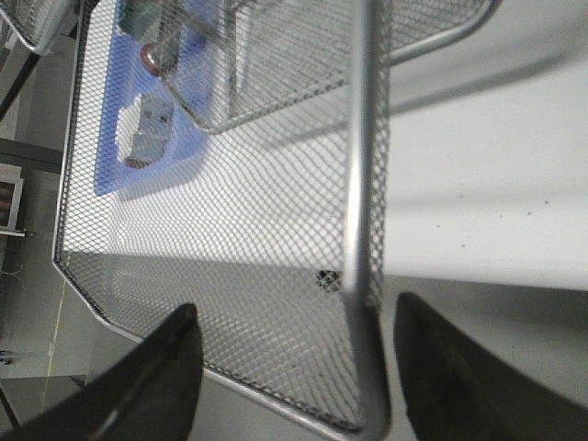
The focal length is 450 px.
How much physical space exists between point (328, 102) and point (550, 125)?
0.143 meters

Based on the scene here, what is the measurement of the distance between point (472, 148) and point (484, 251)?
0.049m

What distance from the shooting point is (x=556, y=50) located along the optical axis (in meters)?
0.191

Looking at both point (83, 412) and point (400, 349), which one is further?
point (400, 349)

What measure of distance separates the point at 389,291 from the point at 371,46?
17.3 cm

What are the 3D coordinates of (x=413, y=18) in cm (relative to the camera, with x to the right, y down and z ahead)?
(6.6, -10.3, 24.5)

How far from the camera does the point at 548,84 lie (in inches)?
7.56

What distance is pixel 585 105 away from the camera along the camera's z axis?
7.08 inches

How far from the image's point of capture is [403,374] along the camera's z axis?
0.109 m

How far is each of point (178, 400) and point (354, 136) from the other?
66mm

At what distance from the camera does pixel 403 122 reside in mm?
248

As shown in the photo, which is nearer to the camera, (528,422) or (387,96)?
(528,422)

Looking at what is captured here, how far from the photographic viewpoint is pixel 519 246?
19.2 cm

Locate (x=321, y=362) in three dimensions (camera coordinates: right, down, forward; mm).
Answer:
(13, 66, 196)

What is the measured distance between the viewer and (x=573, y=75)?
0.606 ft

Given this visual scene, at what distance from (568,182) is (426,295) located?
0.274ft

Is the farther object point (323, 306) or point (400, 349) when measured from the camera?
point (323, 306)

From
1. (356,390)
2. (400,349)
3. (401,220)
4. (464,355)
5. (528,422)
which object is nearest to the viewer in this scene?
(528,422)

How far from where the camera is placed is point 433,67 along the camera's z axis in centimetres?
23.8

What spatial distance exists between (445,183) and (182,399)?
16.9cm

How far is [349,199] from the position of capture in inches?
3.65

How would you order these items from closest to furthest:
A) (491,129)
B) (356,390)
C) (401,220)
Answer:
1. (356,390)
2. (491,129)
3. (401,220)

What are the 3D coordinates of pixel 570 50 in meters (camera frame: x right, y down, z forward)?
(0.115, -0.065, 0.187)
